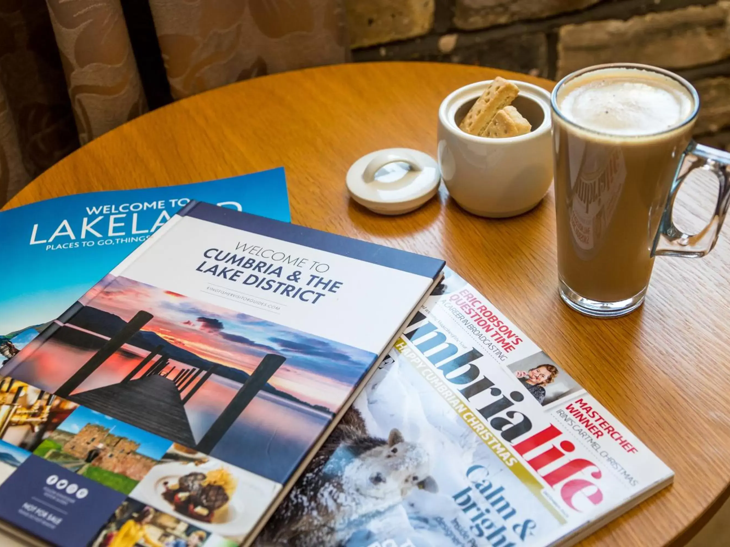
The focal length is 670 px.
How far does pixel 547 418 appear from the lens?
1.46 feet

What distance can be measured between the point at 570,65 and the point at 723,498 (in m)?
0.85

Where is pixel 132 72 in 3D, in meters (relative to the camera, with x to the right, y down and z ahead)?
(-0.30, -0.26, 0.87)

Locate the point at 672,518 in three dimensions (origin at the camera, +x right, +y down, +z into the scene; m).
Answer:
(0.18, 0.15, 0.40)

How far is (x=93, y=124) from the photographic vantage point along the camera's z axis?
88 cm

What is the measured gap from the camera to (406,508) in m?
0.40

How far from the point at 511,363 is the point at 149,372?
0.26 meters

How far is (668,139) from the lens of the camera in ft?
1.38

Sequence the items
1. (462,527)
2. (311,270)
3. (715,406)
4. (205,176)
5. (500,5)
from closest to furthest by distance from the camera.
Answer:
(462,527), (715,406), (311,270), (205,176), (500,5)

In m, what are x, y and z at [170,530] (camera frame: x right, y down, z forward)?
(-0.11, 0.14, 0.38)

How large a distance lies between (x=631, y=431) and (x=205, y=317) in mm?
311

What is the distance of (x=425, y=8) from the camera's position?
1.04 meters

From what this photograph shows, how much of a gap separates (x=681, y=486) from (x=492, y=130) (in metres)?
0.32

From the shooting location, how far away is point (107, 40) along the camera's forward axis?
81 cm

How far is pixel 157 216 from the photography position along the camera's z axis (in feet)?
2.14

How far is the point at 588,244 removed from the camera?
0.49 metres

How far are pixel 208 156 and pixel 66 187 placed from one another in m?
0.15

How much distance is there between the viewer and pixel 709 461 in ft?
1.40

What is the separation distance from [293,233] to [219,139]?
9.1 inches

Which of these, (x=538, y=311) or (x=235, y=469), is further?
(x=538, y=311)

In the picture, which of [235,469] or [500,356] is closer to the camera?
[235,469]

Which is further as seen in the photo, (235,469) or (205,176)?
(205,176)

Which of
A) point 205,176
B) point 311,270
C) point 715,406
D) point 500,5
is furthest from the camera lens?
point 500,5
